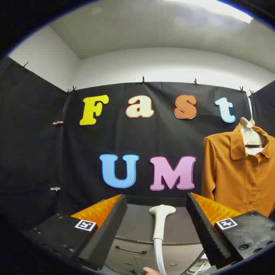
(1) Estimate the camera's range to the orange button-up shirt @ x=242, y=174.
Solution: 0.335 m.
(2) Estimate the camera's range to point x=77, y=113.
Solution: 1.115 m.
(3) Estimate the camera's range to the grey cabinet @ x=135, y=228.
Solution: 0.347 m.
